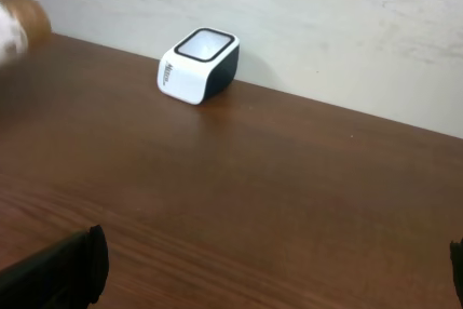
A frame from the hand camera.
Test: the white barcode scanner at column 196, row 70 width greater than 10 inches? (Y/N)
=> N
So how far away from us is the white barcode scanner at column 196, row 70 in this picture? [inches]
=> 20.7
